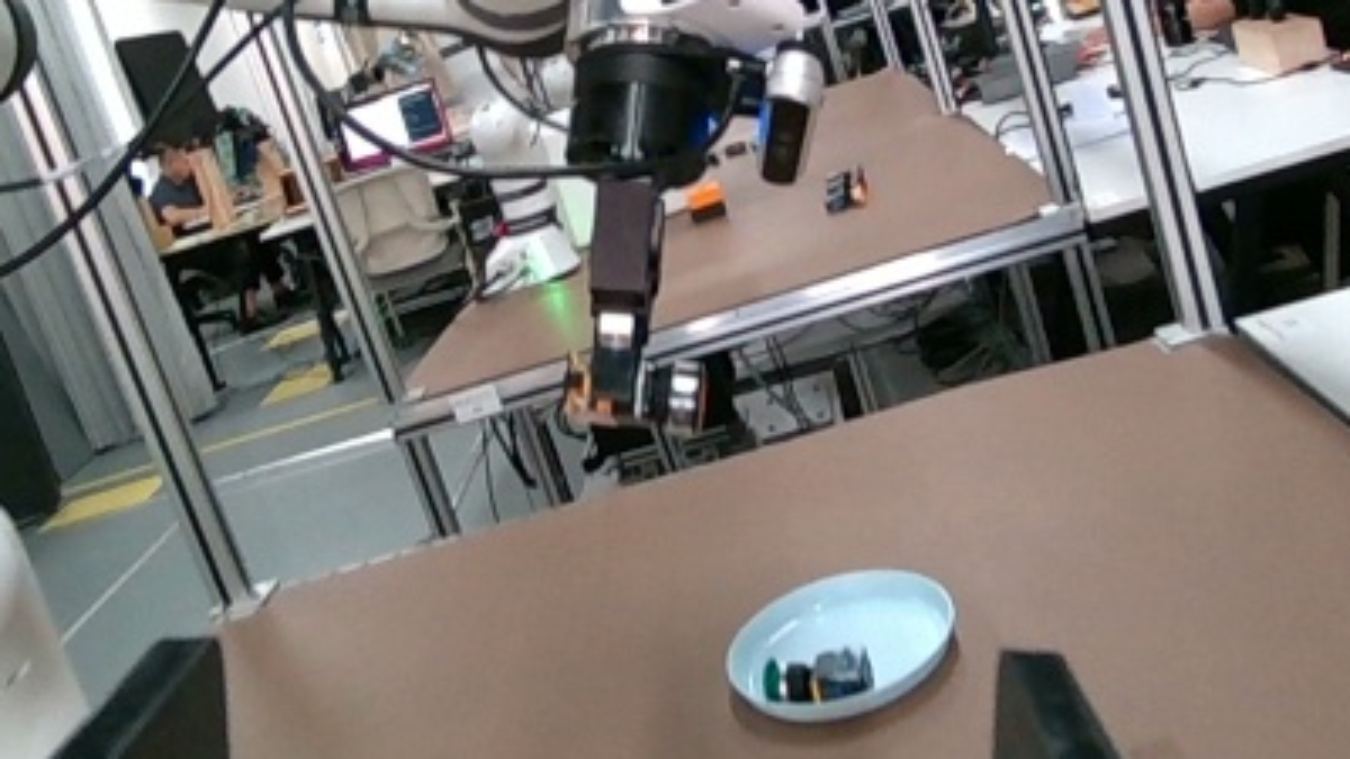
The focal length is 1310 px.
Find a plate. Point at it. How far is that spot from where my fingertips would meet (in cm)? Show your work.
Where the fingertips would meet: pixel (620, 676), depth ≈ 16.4 cm
Plate: pixel (889, 615), depth ≈ 105.0 cm
Forward = object depth - fingertip depth = 105.0 - 16.4 = 88.6 cm
Right of the fingertips ≈ 15.8 cm
Down from the fingertips ≈ 27.4 cm
Total distance = sqrt(forward^2 + right^2 + down^2) = sqrt(88.6^2 + 15.8^2 + 27.4^2) = 94.1 cm
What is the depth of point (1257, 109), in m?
2.49
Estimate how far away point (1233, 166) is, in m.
2.18
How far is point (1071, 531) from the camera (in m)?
1.12
